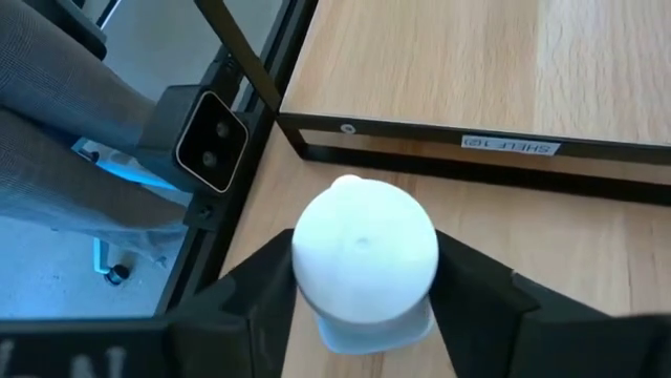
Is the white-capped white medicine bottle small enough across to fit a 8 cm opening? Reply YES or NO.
YES
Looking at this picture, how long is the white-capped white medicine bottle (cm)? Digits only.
5.2
